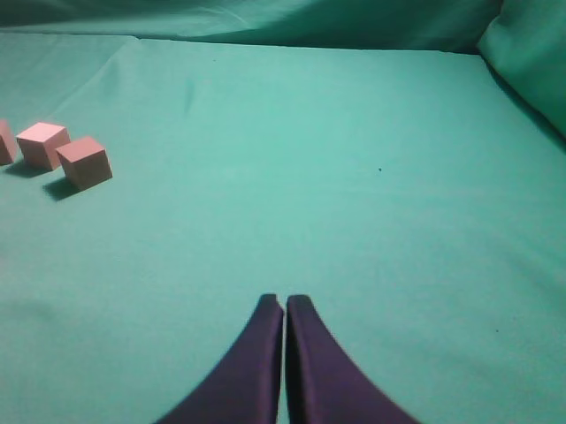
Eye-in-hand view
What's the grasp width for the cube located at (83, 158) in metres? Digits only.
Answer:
0.036
